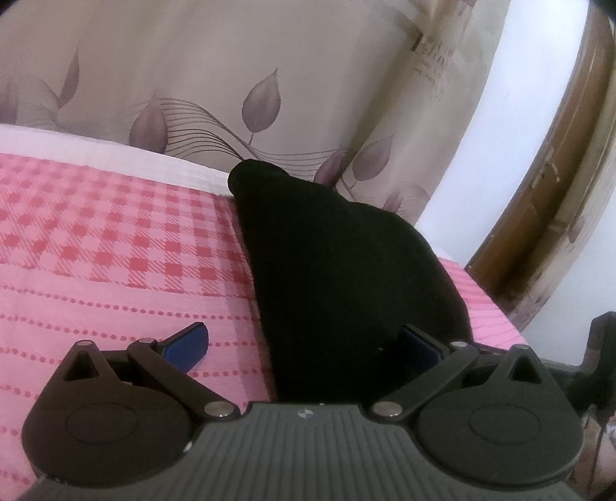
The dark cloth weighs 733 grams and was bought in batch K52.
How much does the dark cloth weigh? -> 733 grams
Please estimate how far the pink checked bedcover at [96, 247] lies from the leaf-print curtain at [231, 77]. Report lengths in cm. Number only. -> 25.8
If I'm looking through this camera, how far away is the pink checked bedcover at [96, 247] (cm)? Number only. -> 16.1
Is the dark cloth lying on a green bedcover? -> No, the bedcover is pink and white.
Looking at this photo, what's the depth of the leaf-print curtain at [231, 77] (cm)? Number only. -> 29.6
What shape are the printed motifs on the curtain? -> They are leaf shapes, rounded at one end and pointed at the other.
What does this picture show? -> A black gripper is at a dark piece of cloth over a pink patterned bed, with a pale curtain behind and a brown door to the right.
